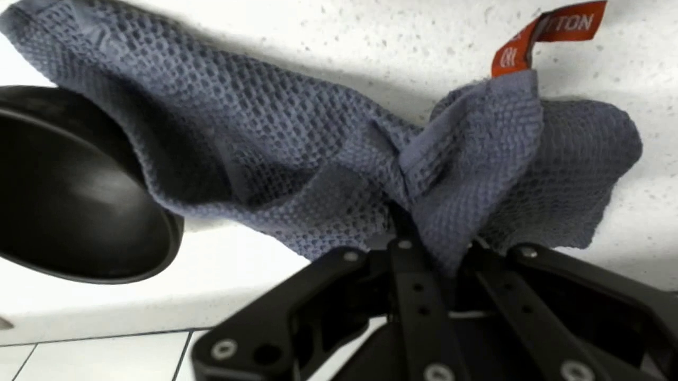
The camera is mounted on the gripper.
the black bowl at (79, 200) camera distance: 23.6 centimeters.
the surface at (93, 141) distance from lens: 15.5 centimeters.
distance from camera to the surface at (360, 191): 17.1 centimeters.
